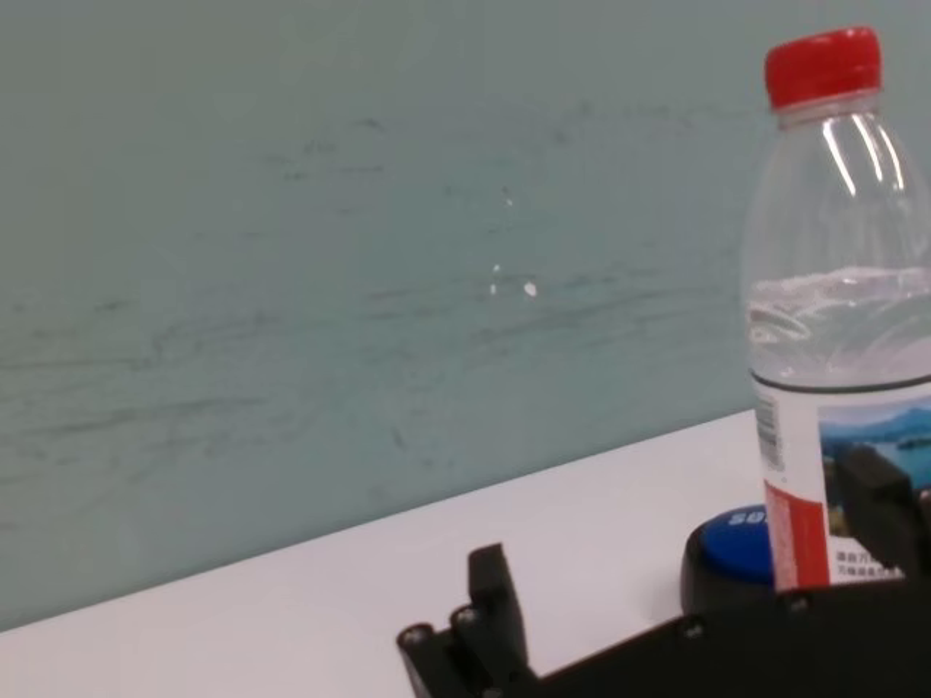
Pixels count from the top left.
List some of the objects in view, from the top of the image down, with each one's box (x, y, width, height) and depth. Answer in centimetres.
- clear plastic water bottle: [742, 28, 189, 561], 25.7 cm
- blue and black round object: [681, 505, 93, 109], 35.9 cm

